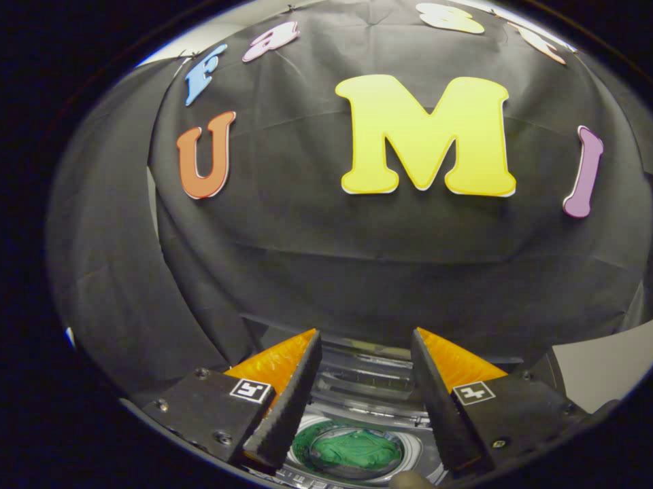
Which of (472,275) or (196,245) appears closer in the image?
(472,275)

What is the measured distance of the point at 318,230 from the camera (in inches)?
19.81

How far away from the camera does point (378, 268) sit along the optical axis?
48.6 centimetres

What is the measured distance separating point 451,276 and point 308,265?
0.346 m

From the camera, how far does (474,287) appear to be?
416mm

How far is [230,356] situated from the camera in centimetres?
85.9

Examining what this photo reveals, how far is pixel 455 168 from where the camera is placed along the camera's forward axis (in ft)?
1.100

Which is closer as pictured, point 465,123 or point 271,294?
point 465,123

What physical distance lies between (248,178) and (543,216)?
71.5 centimetres

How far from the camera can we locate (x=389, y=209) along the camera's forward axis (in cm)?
42.5

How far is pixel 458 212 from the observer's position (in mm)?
373

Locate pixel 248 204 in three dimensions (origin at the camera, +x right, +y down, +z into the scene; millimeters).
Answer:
(-211, -120, 548)

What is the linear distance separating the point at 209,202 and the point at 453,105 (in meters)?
0.698

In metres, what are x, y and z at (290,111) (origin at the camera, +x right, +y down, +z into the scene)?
(-0.103, -0.346, 0.411)

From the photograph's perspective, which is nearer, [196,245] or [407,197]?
[407,197]

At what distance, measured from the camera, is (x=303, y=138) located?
0.428m

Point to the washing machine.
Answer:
(367, 401)

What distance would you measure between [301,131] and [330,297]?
47.6cm
